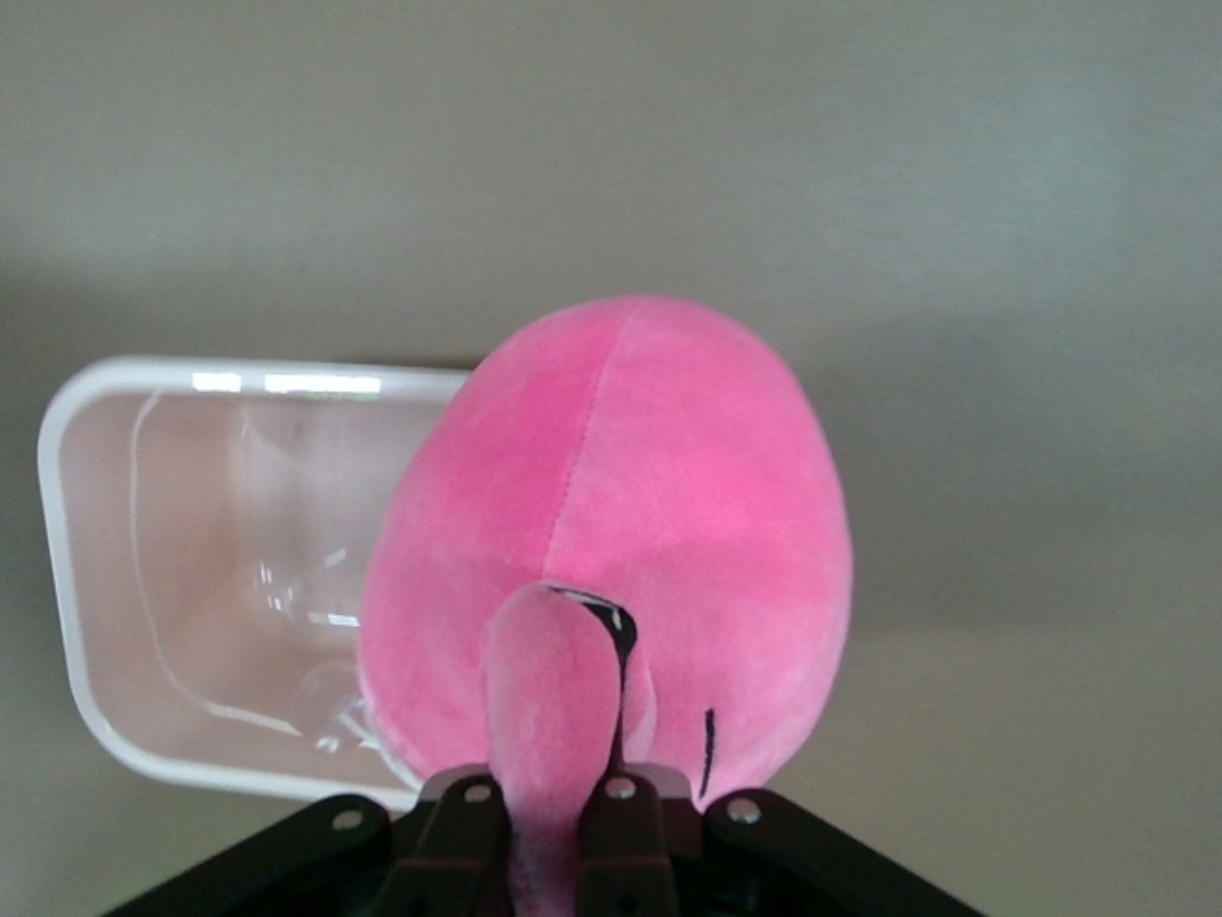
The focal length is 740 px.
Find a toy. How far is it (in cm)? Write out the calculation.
Position in the image: (625, 472)
Opposite edges: (393, 754), (814, 418)
Span in pixels = √((814 − 393)² + (754 − 418)²) = 539 px
Physical span ≈ 15.2 cm
Distance = focal length × physical span ÷ span in pixels = 740 × 15.2 ÷ 539 = 20.9 cm
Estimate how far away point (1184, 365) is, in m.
0.43
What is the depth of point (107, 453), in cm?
40.8
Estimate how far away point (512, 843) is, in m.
0.11
